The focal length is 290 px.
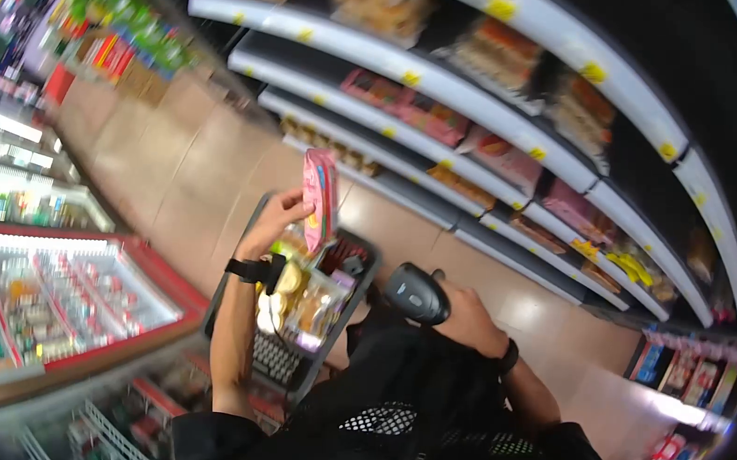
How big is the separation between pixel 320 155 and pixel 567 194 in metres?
0.53

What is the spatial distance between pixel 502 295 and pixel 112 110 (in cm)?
299.8

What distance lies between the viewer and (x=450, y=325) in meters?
0.36

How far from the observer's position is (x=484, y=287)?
141.4 cm

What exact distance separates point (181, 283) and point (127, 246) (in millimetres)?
399

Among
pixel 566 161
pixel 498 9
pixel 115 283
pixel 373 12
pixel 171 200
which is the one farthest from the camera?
pixel 171 200

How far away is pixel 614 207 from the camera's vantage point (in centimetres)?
36.9

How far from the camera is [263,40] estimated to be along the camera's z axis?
23.65 inches

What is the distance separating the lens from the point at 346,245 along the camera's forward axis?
3.178ft

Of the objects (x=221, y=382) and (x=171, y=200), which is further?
(x=171, y=200)

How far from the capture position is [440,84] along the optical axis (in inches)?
15.09

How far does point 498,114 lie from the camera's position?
379 millimetres

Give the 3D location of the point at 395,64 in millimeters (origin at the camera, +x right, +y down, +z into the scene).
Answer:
(45, -252, 385)

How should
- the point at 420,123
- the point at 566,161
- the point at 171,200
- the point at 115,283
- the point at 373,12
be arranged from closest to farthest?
the point at 373,12 → the point at 566,161 → the point at 420,123 → the point at 115,283 → the point at 171,200

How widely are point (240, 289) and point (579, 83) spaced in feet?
2.04

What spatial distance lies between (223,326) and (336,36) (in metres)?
0.49

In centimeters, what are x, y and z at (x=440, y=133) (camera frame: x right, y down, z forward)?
(15.2, -19.8, 56.3)

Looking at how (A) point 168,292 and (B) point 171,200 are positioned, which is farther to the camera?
(B) point 171,200

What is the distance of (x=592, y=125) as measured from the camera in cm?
32.1

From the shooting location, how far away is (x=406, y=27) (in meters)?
0.33

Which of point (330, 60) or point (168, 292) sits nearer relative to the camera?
point (330, 60)

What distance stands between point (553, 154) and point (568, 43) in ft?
0.74

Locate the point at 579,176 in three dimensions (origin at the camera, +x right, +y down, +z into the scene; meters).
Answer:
(0.351, -0.077, 0.375)
